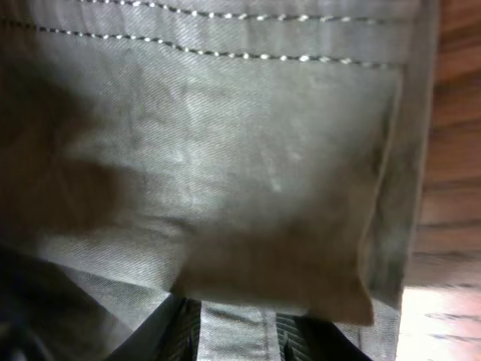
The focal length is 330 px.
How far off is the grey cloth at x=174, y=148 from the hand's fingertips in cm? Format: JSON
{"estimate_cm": 4.8}

